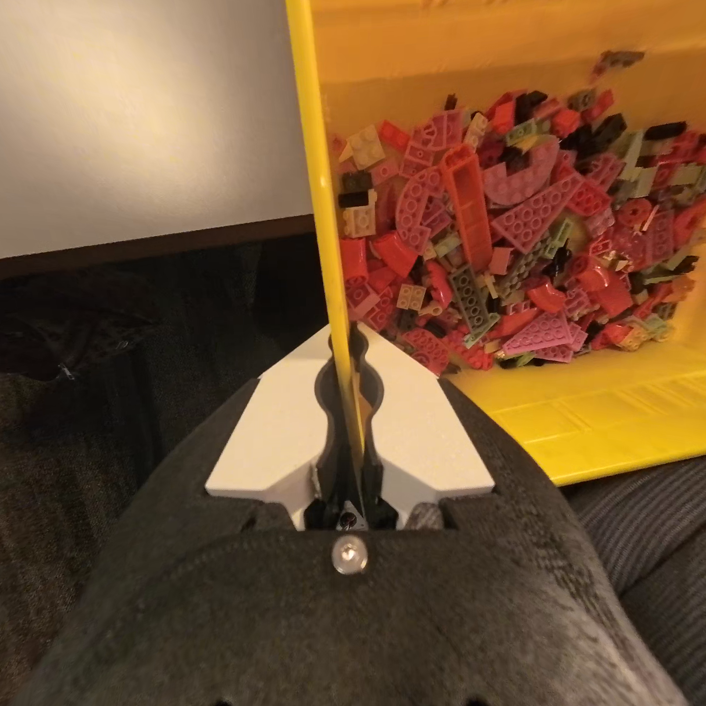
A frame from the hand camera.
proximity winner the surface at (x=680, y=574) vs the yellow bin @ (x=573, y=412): The surface at (x=680, y=574).
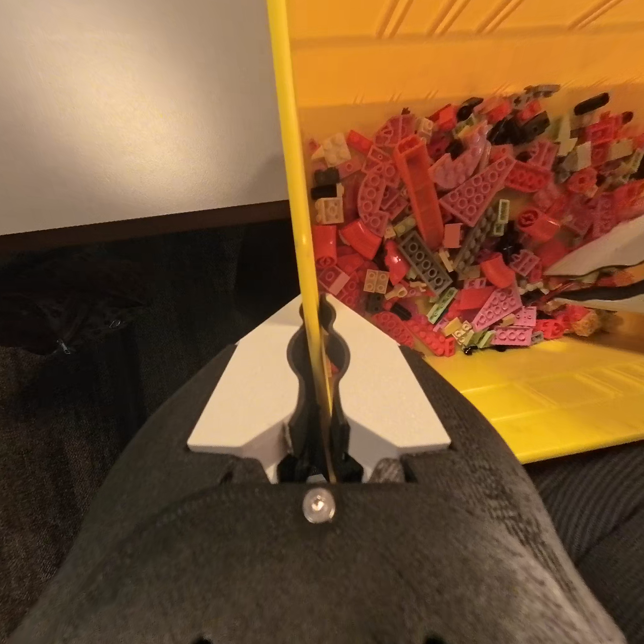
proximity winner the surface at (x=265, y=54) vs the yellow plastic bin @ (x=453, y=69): The yellow plastic bin @ (x=453, y=69).
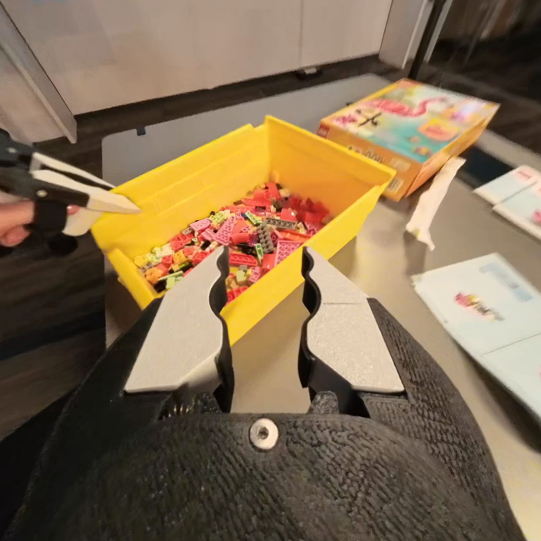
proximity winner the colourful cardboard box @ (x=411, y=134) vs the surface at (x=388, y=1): The colourful cardboard box @ (x=411, y=134).
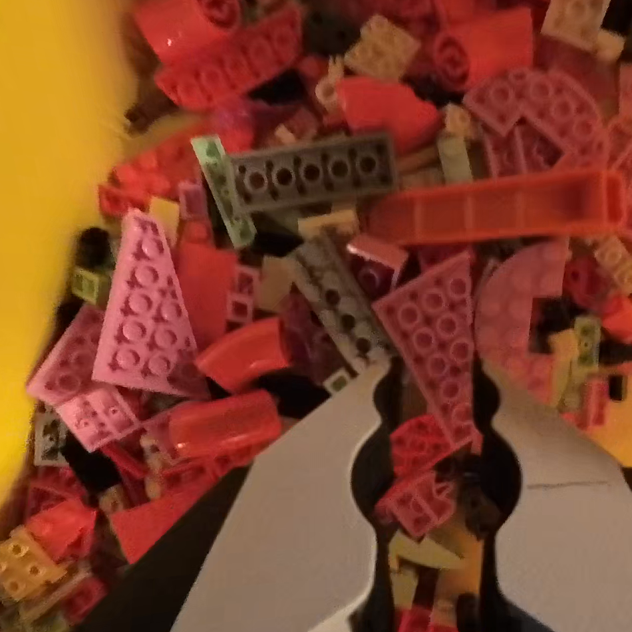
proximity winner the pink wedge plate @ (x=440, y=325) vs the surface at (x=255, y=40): The pink wedge plate @ (x=440, y=325).
